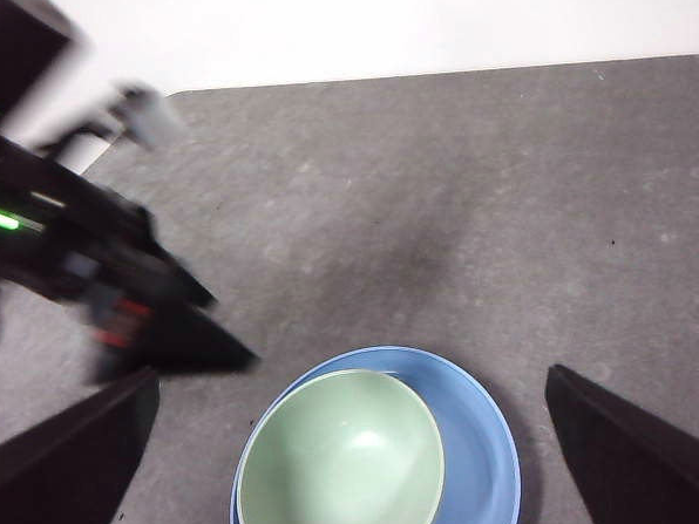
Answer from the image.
Operator: When you look at this picture and think about how far things are from the camera, which would you say is nearer, point (671, 21) or point (164, 489)?
Robot: point (164, 489)
Operator: How far is point (509, 145) from me, looking through this camera?
Robot: about 583mm
Operator: Out of point (215, 77) and point (280, 137), which is closer in?
Robot: point (280, 137)
Operator: I need the actual distance from point (164, 489) to point (215, 77), not the on-screen one.
Robot: about 711mm
Operator: Would point (665, 49) be farther from the viewpoint than point (270, 42)?
Robot: no
Operator: Between point (280, 137) and point (665, 49), how far is it?
Robot: about 488mm
